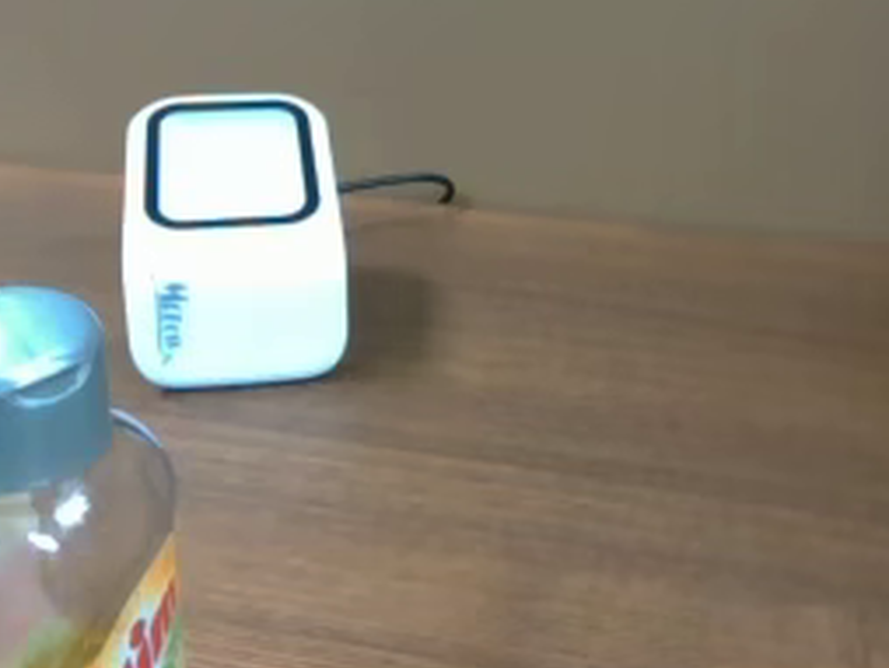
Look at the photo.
[INFO] the white scanner at (239, 295) real width: 8.8 centimetres
[INFO] the white scanner at (239, 295) depth estimate: 45.6 centimetres
